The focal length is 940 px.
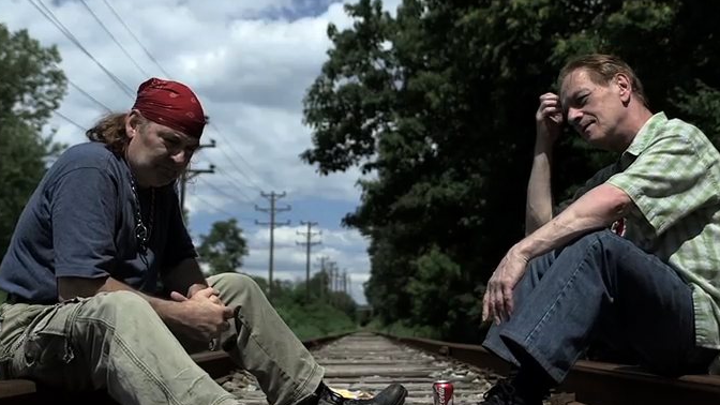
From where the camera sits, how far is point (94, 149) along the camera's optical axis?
2.92 meters

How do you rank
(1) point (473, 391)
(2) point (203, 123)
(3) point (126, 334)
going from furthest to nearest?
(1) point (473, 391), (2) point (203, 123), (3) point (126, 334)

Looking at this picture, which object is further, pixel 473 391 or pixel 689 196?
pixel 473 391

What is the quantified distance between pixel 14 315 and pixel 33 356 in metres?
0.15

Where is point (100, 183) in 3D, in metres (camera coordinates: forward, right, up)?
(2.82, -0.78, 0.06)

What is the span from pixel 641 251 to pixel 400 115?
28288 mm

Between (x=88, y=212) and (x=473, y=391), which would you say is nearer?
(x=88, y=212)

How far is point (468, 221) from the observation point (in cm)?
2511

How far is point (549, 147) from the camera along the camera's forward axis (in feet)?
12.7

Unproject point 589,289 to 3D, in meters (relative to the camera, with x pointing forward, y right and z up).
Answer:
(2.72, 0.66, -0.25)

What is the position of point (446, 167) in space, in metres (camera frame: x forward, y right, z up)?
(28.23, 2.58, 1.05)

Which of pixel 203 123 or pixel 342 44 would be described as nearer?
pixel 203 123

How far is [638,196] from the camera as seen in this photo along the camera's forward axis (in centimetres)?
284

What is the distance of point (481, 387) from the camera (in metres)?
6.00

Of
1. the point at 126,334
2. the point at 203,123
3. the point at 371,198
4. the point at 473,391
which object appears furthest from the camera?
the point at 371,198

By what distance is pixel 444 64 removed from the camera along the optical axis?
27.2 meters

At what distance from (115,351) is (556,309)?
123cm

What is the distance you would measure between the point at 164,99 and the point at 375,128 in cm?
2993

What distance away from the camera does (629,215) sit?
3056mm

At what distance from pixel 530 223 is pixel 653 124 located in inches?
33.1

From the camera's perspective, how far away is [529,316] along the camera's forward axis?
269 cm

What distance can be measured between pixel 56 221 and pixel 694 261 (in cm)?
194

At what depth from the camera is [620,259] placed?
2.77 metres
